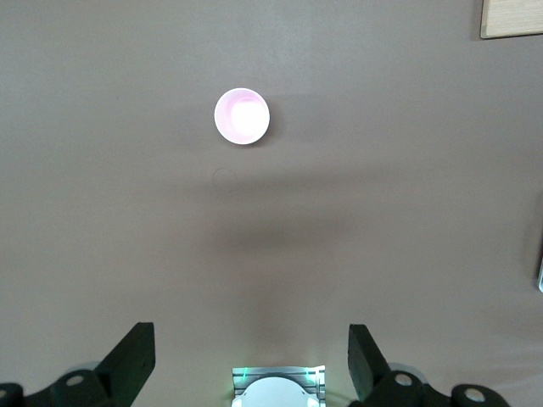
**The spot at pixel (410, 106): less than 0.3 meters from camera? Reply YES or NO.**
NO

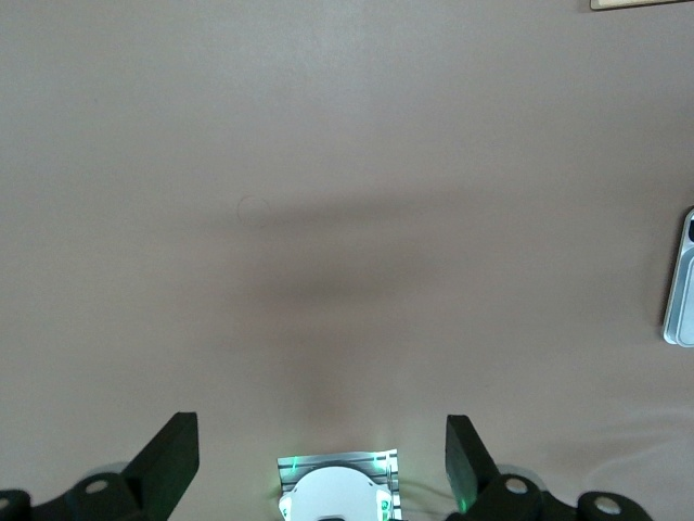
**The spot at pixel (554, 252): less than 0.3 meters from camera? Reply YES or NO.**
NO

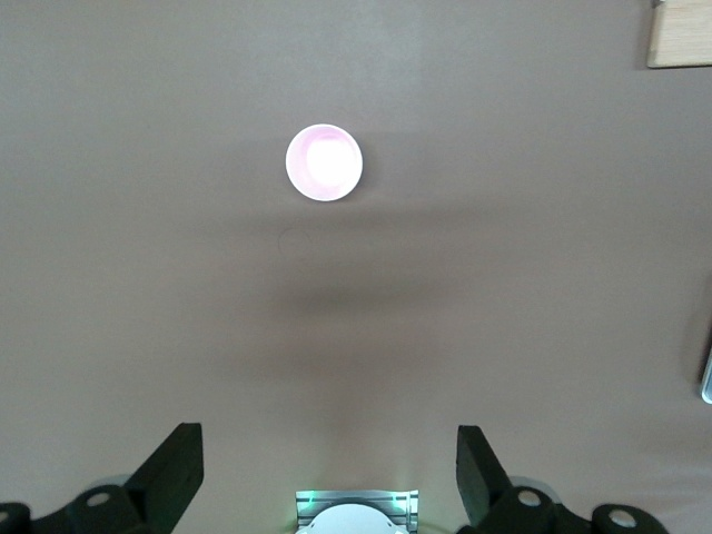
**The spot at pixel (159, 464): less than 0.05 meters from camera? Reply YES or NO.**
NO

